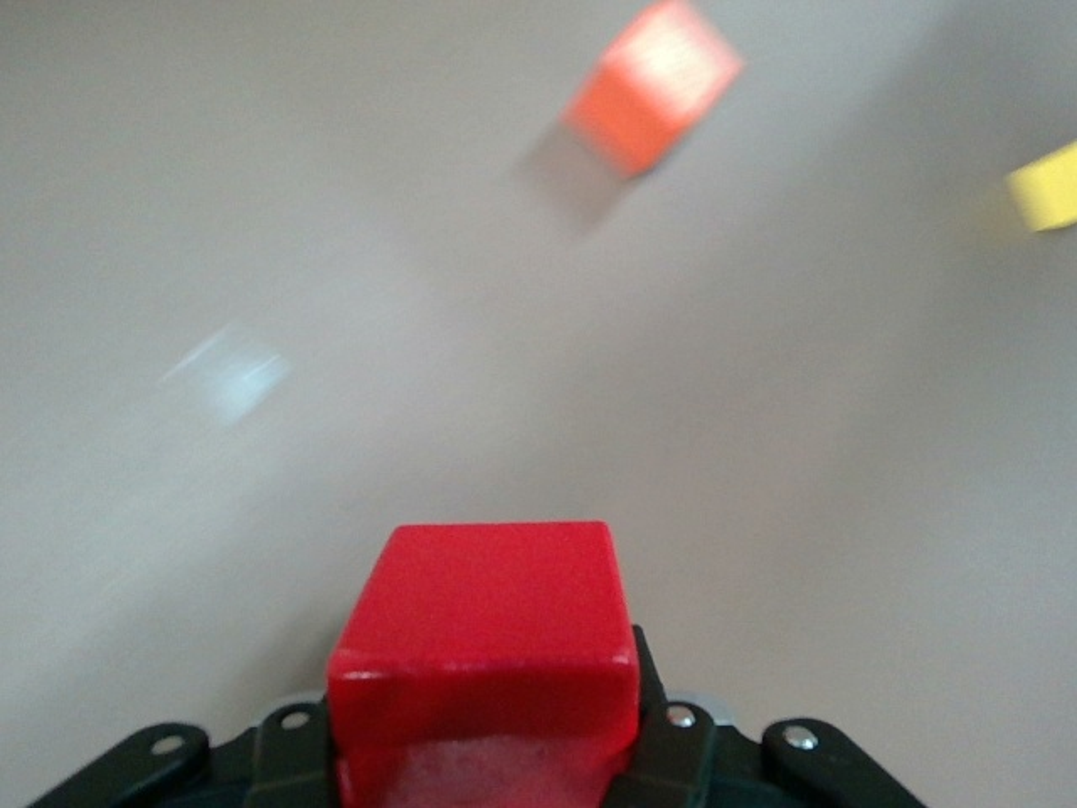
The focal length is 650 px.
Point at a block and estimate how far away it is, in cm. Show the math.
Position in the image: (667, 68)
Opposite edges: (610, 48), (692, 123)
Apparent size = √((692 − 610)² + (123 − 48)²) = 111 px
Physical size ≈ 5.0 cm
Depth = focal length × physical size ÷ apparent size = 650 × 5.0 ÷ 111 = 29.3 cm
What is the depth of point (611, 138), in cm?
33.0
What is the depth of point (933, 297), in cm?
40.8
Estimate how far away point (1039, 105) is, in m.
0.492
